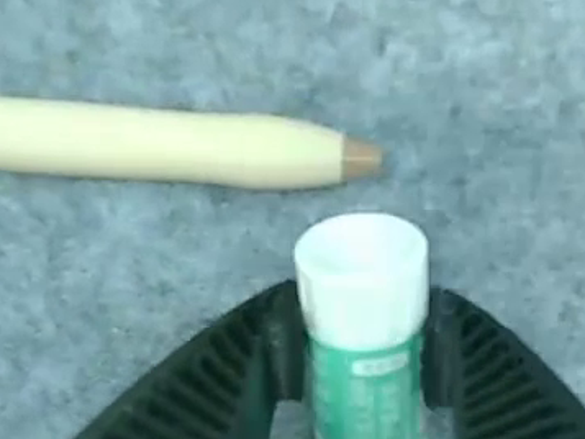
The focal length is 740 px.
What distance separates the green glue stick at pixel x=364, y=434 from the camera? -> Maybe 4.7 inches.
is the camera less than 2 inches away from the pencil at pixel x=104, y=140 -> No.
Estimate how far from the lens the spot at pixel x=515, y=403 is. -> Estimated at 3.9 inches.
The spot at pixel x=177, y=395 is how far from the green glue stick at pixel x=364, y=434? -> I'd say 1.3 inches.
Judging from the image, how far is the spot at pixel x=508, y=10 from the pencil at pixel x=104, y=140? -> Straight line: 2.4 inches.
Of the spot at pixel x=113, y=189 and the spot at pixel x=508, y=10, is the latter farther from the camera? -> No.
